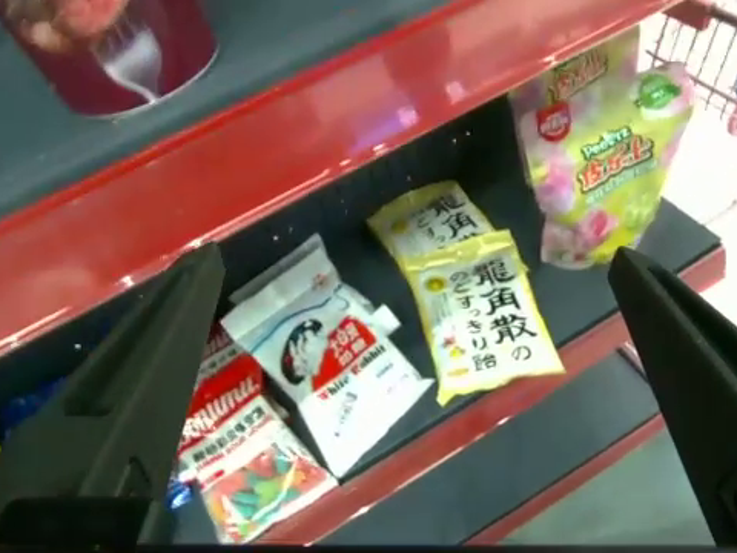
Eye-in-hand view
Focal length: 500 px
How far back from the lens is the surface at x=427, y=395 in m? Format: JSON

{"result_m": 0.535}

Along the viewing direction, how far away is the surface at x=63, y=355 in m? Format: JSON

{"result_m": 0.604}

is the surface at x=614, y=237 more distant from the lens than the surface at x=455, y=516
Format: JSON

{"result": false}

For the surface at x=99, y=131 and the surface at x=287, y=246, whose distance to the camera is larger? Format: JSON

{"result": "surface at x=287, y=246"}

Could you estimate how far the surface at x=128, y=201 is from the camera in m? Format: JSON

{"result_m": 0.182}

how far apart the surface at x=99, y=131 and the surface at x=63, y=355
I need it in m. Format: JSON

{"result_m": 0.516}

